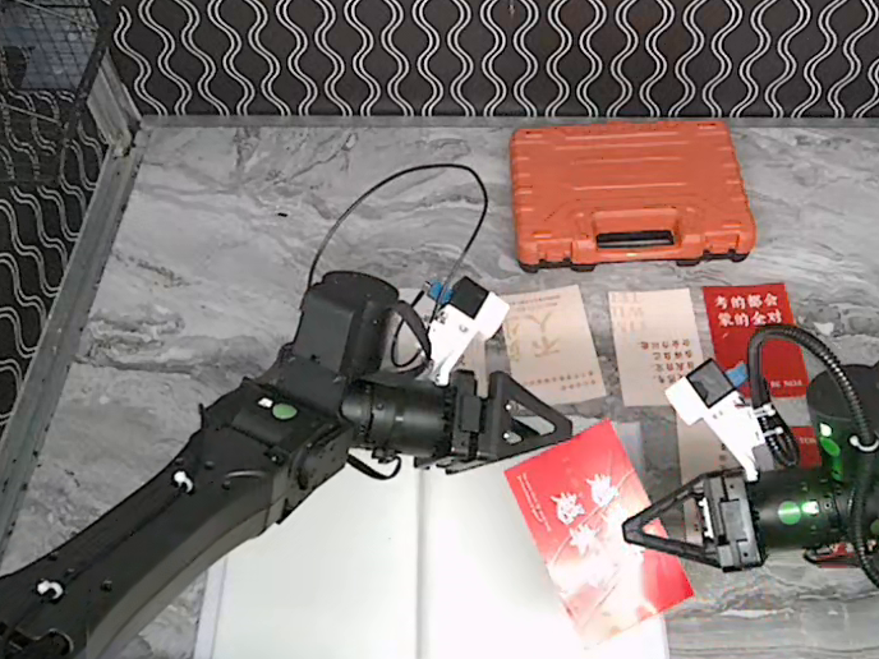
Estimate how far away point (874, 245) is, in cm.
112.0
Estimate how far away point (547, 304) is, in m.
1.055
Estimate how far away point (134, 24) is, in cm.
116.4
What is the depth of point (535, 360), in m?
1.015
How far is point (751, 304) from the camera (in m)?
1.061
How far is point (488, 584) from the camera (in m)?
0.853
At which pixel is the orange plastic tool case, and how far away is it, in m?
(604, 197), 1.104 m
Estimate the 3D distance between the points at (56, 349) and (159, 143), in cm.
28.8
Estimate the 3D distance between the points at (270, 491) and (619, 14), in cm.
76.3
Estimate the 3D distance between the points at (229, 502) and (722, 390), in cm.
35.4
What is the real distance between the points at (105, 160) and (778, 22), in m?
0.886
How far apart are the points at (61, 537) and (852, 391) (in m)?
0.733
